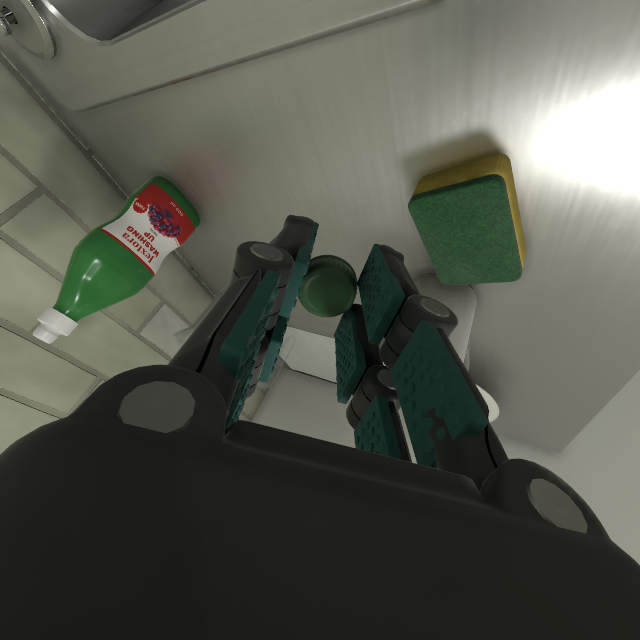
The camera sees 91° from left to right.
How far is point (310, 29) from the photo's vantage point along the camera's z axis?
0.198m

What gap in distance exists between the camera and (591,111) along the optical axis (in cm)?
17.6

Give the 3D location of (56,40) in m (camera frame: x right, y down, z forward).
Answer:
(-0.242, -0.256, 0.289)

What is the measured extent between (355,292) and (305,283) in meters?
0.022

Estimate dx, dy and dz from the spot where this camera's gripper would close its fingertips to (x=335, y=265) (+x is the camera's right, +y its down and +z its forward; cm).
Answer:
(0.4, -1.6, 0.2)

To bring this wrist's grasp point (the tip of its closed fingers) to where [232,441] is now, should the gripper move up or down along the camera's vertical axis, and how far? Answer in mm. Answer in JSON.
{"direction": "down", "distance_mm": 22}

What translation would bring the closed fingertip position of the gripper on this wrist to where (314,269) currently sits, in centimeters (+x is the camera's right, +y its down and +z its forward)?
(-0.5, -1.4, 0.2)

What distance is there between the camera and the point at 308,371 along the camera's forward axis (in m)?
0.772

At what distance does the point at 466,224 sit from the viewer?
0.754 feet

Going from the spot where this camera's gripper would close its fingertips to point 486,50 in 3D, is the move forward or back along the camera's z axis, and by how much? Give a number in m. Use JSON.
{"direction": "forward", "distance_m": 0.046}

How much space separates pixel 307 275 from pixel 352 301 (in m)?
0.023

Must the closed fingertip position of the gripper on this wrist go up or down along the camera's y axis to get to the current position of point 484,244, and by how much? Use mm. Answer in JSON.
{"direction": "up", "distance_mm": 50}

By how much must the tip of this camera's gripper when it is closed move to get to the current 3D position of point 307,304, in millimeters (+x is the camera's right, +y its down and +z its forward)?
(-8, 0, 10)

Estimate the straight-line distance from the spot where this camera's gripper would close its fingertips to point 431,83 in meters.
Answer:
0.171

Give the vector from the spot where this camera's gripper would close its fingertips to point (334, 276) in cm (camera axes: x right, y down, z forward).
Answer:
(0.4, -1.1, 0.3)

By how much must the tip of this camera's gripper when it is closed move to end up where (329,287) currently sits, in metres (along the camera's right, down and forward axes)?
(0.002, -0.007, 0.006)

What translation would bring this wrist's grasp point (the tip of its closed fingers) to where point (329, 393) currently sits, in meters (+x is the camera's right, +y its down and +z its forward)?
(0.021, 0.187, 0.645)

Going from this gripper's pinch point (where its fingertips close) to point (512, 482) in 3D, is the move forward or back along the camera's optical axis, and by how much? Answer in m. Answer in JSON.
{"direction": "back", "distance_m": 0.082}

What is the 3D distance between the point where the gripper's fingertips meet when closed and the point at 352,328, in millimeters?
15

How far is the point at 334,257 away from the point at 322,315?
0.086ft
